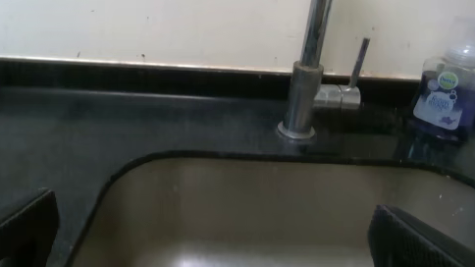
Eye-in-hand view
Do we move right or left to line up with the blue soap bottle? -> right
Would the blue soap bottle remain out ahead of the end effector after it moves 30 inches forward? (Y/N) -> N
